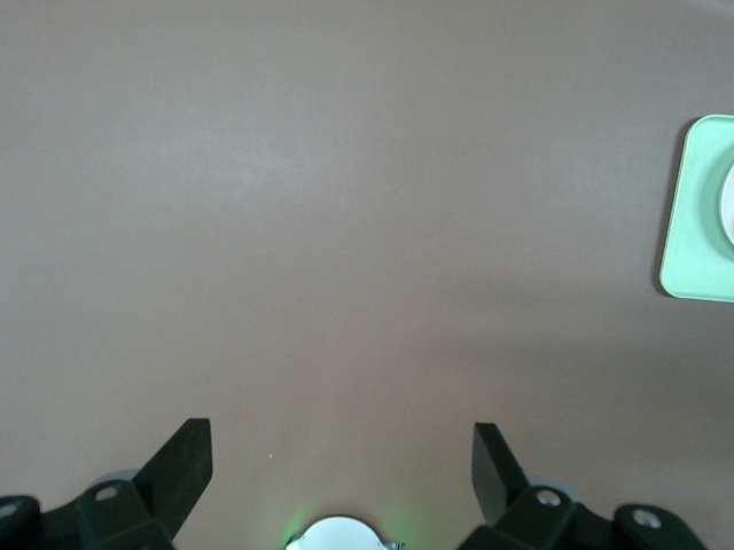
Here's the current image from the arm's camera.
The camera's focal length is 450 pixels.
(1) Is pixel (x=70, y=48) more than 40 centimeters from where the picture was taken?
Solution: Yes.
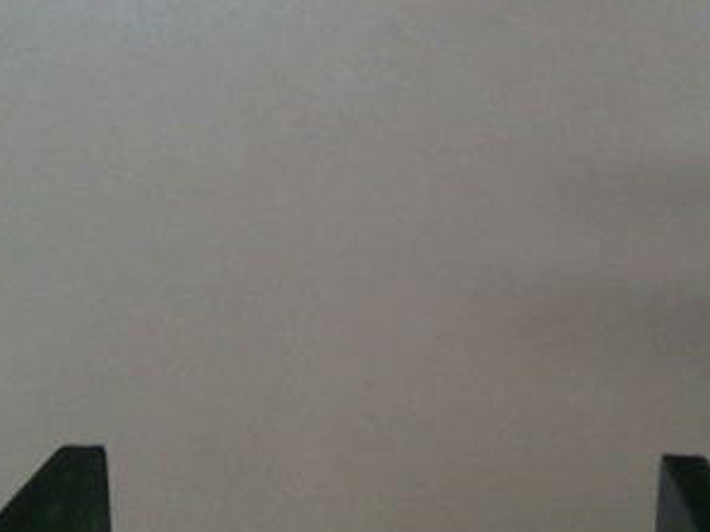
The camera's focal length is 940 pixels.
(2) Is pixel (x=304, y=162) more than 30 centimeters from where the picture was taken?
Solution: Yes.
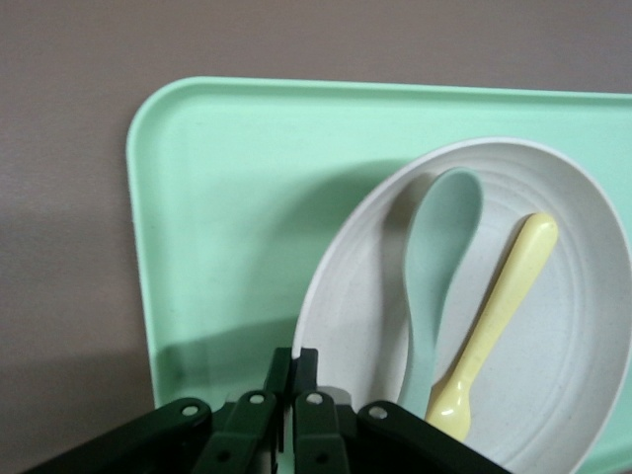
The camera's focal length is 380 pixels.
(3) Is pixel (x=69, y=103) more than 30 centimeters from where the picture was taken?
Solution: No.
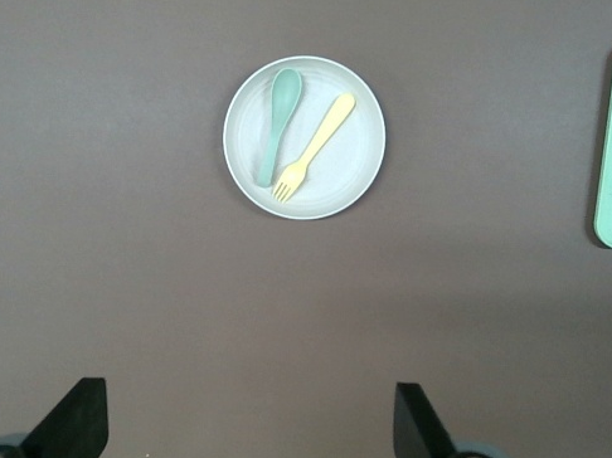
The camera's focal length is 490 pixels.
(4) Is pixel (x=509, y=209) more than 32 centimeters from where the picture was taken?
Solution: Yes.
